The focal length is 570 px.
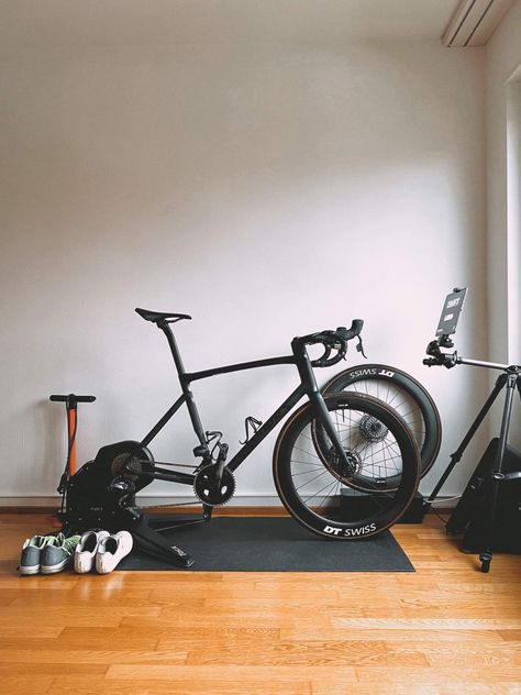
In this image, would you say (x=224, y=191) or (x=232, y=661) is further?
(x=224, y=191)

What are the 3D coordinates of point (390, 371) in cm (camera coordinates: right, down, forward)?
(69, 12, 298)

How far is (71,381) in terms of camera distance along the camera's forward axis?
318 centimetres

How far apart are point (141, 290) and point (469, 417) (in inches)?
76.8

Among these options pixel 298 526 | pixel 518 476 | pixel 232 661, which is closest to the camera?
pixel 232 661

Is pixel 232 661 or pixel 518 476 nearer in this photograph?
pixel 232 661

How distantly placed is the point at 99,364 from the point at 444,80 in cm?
248

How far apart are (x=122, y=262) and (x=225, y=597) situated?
6.16 ft

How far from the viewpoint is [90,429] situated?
317 centimetres

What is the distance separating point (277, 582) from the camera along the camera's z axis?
2.24 metres

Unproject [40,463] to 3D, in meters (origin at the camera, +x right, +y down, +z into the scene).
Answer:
(-1.24, 0.65, 3.18)

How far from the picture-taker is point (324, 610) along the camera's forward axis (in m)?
1.99

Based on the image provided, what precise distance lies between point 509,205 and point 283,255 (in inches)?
46.6

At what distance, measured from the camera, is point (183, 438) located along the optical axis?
124 inches

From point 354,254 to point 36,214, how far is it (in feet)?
5.90

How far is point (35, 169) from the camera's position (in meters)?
3.20

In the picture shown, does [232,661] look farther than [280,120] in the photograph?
No

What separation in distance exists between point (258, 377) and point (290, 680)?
5.69ft

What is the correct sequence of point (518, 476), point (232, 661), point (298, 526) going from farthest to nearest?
point (298, 526)
point (518, 476)
point (232, 661)

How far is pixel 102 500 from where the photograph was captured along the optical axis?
2652 mm

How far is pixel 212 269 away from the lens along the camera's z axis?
3.15 metres

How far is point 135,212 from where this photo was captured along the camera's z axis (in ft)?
10.4

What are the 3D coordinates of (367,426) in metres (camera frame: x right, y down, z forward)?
(0.55, 0.41, 2.93)
